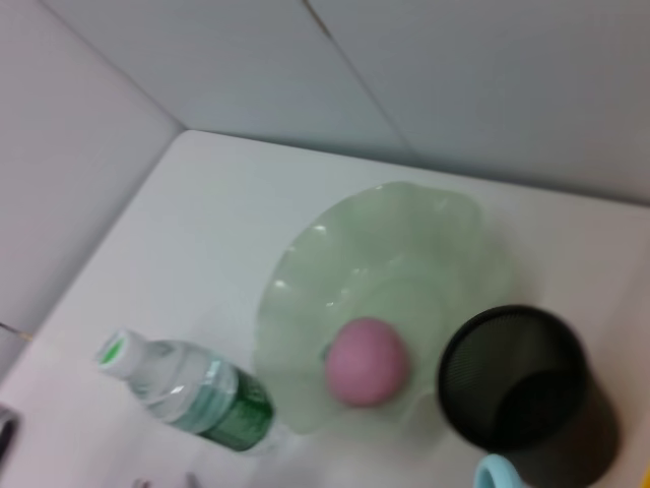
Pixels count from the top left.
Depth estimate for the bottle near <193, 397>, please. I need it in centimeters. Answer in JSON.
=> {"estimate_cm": 44.1}
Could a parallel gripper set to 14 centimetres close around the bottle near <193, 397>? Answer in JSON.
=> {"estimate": true}
